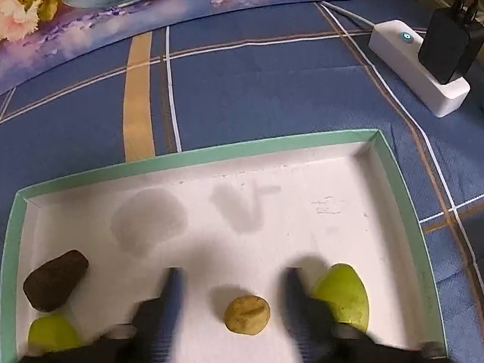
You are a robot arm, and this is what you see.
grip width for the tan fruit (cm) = 2.5
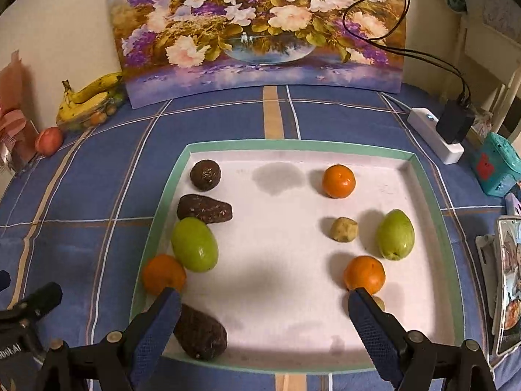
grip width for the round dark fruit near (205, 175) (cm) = 3.5
